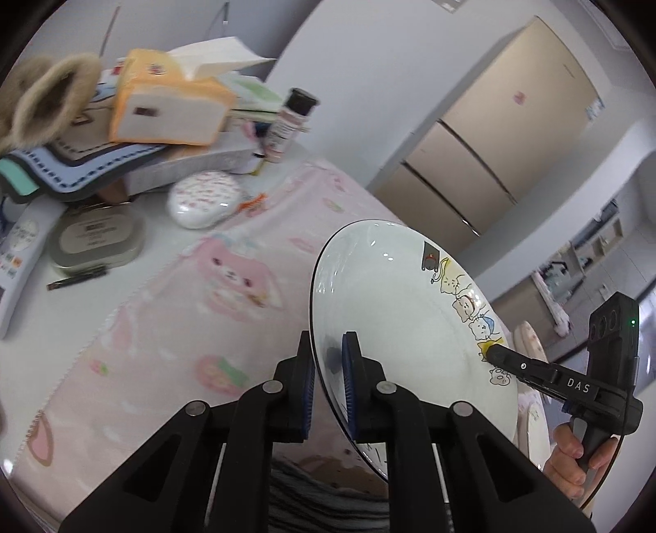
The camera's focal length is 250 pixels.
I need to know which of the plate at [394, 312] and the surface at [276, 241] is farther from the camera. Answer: The surface at [276, 241]
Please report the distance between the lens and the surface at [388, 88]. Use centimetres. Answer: About 110.7 centimetres
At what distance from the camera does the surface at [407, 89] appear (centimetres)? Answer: About 108.0 centimetres
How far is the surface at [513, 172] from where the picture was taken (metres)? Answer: About 0.787 metres
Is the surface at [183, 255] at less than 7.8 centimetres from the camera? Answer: No
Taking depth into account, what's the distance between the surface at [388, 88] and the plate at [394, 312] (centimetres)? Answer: About 144.8 centimetres
